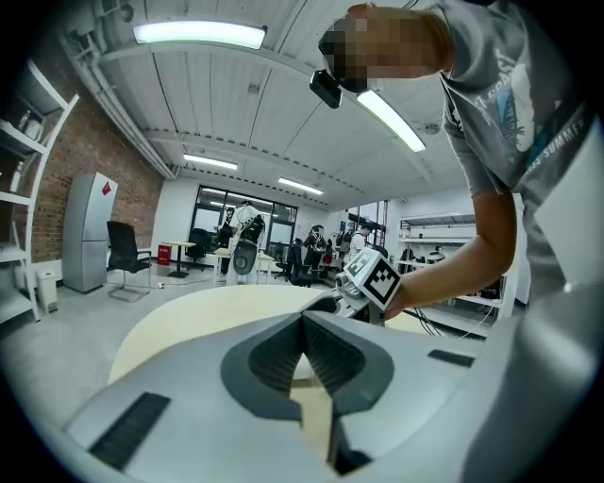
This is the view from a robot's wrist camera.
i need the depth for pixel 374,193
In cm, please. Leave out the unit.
386.0

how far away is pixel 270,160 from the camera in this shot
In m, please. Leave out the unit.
2.896

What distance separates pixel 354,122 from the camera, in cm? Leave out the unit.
170.5

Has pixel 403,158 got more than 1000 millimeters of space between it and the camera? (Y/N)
Y.

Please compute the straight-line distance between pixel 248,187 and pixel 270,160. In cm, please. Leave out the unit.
201.1

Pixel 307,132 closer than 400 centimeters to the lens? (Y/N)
Y.

